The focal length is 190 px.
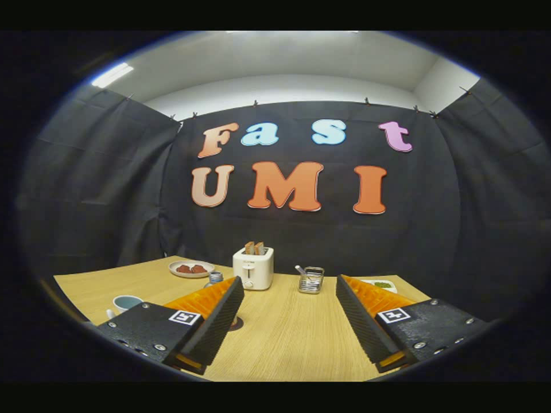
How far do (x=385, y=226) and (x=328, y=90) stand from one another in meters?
1.15

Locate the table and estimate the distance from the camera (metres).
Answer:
(279, 338), 0.329 metres

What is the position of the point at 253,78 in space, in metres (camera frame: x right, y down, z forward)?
(-0.202, -1.232, 1.213)

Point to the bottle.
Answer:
(215, 277)

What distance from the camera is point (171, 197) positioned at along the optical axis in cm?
103.2

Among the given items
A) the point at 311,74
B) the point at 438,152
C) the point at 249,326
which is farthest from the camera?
the point at 311,74

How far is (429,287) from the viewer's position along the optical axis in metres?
0.68

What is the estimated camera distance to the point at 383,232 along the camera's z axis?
788 mm

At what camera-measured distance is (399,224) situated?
77.0 centimetres

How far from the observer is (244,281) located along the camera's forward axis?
603 millimetres

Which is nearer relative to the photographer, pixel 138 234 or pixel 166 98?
pixel 138 234

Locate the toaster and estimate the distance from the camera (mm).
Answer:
(253, 268), 599 mm

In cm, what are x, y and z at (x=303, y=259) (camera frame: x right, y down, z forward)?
(13.4, 29.5, 87.1)

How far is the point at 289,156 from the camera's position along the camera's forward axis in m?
0.92

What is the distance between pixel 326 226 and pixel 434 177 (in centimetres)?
68.9

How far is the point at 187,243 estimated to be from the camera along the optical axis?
1034mm

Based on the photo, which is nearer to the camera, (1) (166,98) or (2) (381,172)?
(2) (381,172)

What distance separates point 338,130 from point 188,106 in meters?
1.26

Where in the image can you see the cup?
(127, 302)

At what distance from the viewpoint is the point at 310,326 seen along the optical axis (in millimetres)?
388

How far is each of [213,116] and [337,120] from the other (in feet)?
2.53
